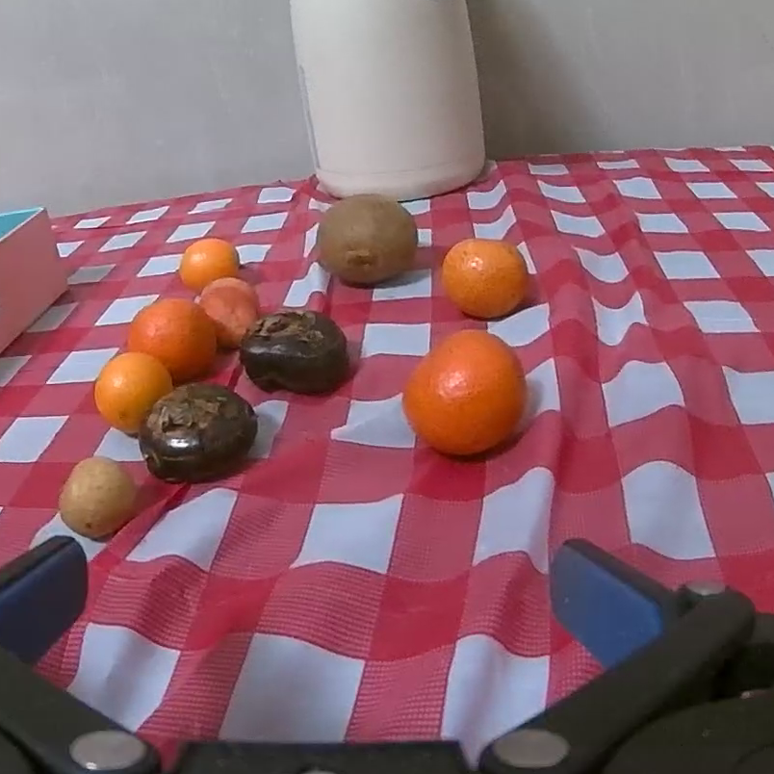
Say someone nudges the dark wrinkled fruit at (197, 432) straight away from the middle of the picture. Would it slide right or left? Left
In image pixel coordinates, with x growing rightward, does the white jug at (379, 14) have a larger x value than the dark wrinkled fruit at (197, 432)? Yes
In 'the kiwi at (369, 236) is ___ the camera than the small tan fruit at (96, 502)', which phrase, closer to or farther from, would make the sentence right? Farther from
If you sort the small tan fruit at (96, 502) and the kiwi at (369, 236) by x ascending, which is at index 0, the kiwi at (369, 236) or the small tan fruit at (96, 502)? The small tan fruit
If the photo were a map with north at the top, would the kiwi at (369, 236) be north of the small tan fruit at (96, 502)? Yes
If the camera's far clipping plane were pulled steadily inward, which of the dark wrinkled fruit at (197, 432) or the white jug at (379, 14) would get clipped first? The white jug
